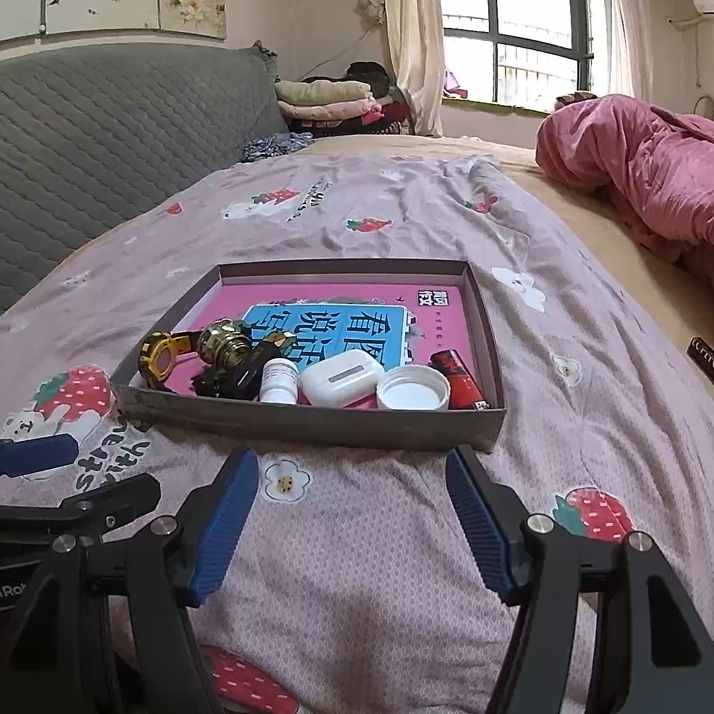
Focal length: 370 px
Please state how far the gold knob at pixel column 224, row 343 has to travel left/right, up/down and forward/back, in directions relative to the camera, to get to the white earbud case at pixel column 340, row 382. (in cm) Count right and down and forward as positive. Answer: [9.3, 2.8, -2.7]
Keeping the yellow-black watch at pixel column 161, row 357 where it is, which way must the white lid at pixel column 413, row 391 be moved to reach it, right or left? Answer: left
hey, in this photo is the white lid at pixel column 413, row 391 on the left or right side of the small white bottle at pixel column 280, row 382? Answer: right
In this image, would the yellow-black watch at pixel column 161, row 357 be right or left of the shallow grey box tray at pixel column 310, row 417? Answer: left
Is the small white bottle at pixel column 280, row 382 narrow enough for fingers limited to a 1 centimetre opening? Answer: No
